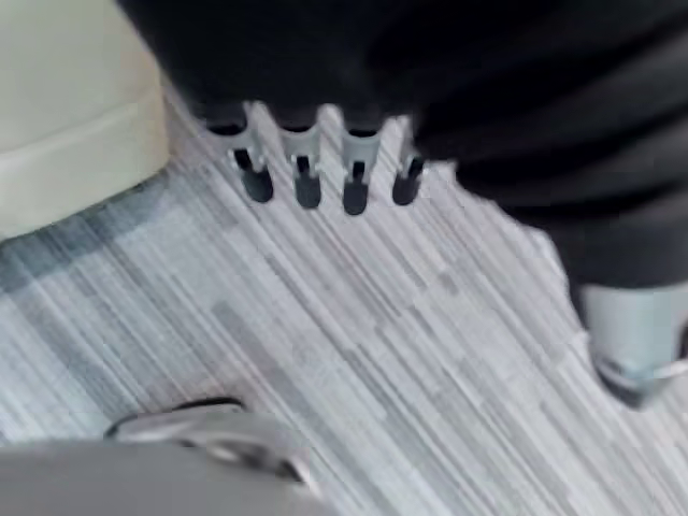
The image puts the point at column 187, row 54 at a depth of 0.074 metres.
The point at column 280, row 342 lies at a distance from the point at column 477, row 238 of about 0.587 metres.
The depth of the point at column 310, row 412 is 0.614 metres.
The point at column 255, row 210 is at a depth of 0.681 metres.
